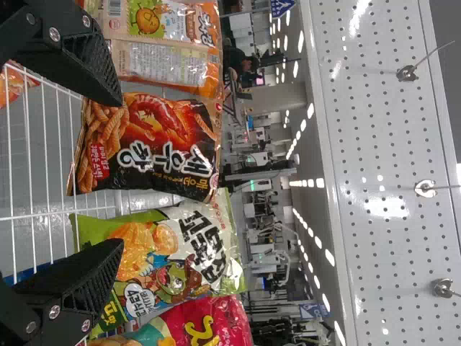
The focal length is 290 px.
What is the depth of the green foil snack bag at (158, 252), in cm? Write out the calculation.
True size ≈ 13.4 cm
Endpoints: (149, 211), (170, 305)
Size in pixels = √((170 − 149)² + (305 − 211)²) = 96 px
Depth = focal length × true size ÷ size in pixels = 290 × 13.4 ÷ 96 = 40.5 cm
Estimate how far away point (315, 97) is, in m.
0.442
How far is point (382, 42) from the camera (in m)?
0.436
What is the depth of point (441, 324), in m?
0.404
